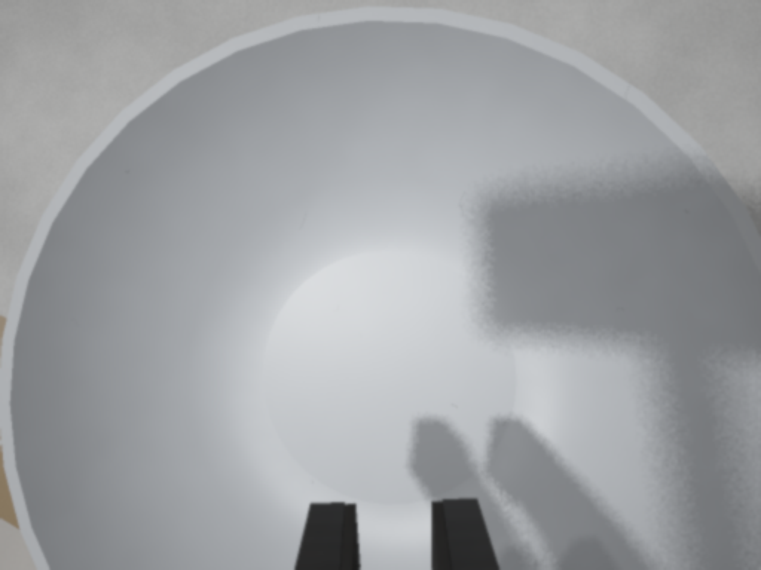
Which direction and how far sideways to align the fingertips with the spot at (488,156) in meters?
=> 0.025 m right.
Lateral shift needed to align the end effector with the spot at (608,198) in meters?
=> 0.051 m right.
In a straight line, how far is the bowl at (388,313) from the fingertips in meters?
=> 0.066 m.
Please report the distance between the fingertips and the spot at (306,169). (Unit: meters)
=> 0.092 m.
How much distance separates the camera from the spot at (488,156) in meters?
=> 0.133 m.
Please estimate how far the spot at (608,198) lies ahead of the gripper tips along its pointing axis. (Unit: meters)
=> 0.051 m.
